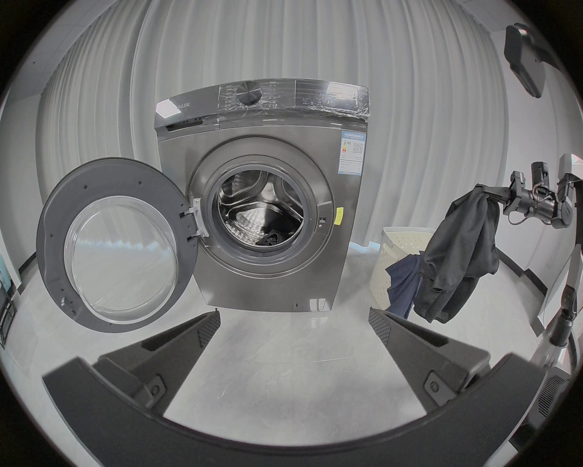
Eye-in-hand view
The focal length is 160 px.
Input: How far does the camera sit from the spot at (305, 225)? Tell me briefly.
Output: Approximately 465 millimeters.
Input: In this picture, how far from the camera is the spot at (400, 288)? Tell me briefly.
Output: Approximately 529 millimeters.
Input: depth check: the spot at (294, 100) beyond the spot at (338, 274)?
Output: no
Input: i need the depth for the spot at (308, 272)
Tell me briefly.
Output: The depth is 550 millimeters.
